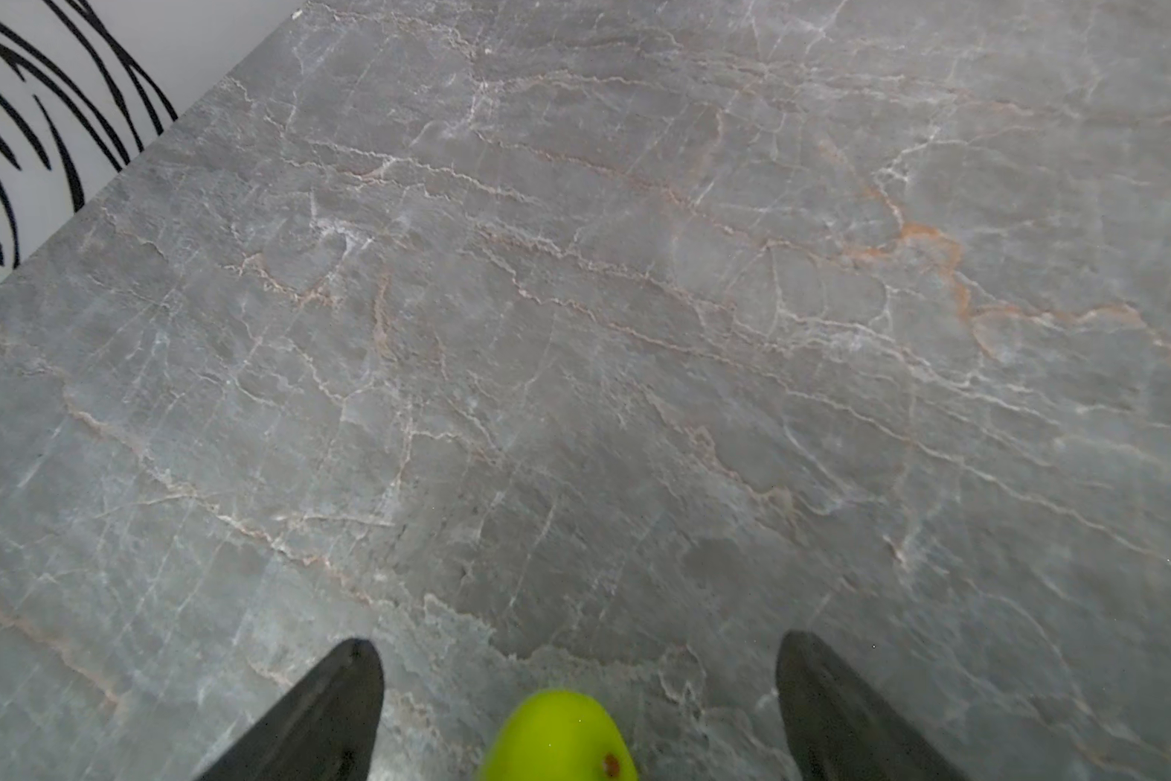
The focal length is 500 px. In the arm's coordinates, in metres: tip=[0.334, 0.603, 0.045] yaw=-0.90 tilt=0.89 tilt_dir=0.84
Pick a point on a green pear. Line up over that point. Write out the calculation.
Green pear: at (556, 773)
Spot straight below the gripper: (594, 648)
Gap right in the picture: about -0.003 m
Gap up in the picture: about -0.017 m
Picture right, in the arm's axes = (cos(yaw), sin(yaw)) = (cos(-0.90), sin(-0.90)) = (0.622, -0.783)
Picture up, in the arm's axes = (-sin(yaw), cos(yaw)) = (0.783, 0.622)
Move = gap right * picture right + gap up * picture up = -0.003 * (0.622, -0.783) + (-0.017) * (0.783, 0.622) = (-0.015, -0.008) m
Goal = tip + move = (0.334, 0.603) + (-0.015, -0.008) = (0.319, 0.595) m
Length of the move = sqrt((-0.015)^2 + (-0.008)^2) = 0.017 m
Lined up before moving (within 0.02 m)? 0.017 < 0.02, so yes
